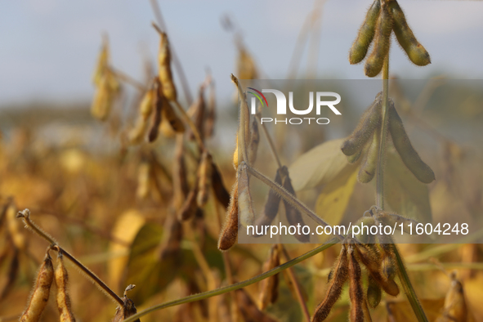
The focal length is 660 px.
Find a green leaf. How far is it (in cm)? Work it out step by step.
Pixel: (166, 267)
Opposite edges: (127, 270), (218, 250)
Size in the image = √((218 − 127)² + (270 − 250)²) = 93 px
Actual size ≈ 7.2 cm
Depth = focal length × actual size ÷ size in the image = 660 × 7.2 ÷ 93 = 51.1 cm
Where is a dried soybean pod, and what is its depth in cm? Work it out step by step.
Pixel: (407, 148)
Opposite edges: (390, 100), (426, 182)
Size in the image = √((426 − 390)² + (182 − 100)²) = 90 px
Actual size ≈ 4.2 cm
Depth = focal length × actual size ÷ size in the image = 660 × 4.2 ÷ 90 = 30.8 cm
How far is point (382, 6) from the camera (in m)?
0.296
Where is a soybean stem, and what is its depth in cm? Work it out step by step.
Pixel: (382, 136)
Opposite edges: (379, 207), (387, 55)
Size in the image = √((387 − 379)² + (207 − 55)²) = 152 px
Actual size ≈ 6.8 cm
Depth = focal length × actual size ÷ size in the image = 660 × 6.8 ÷ 152 = 29.5 cm
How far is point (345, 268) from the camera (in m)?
0.293
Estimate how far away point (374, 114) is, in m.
0.306
